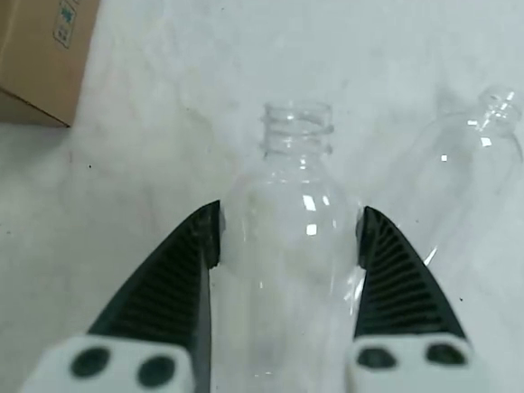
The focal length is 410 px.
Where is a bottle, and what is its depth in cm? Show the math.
Pixel: (446, 189)
Edge pixels: (414, 144), (503, 202)
Apparent size = sqrt((503 - 414)**2 + (202 - 144)**2) = 106 px
True size ~ 5.1 cm
Distance = focal length * true size / apparent size = 410 * 5.1 / 106 = 19.7 cm
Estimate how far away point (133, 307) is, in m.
0.08
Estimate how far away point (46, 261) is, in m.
0.19
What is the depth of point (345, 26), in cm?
22.3
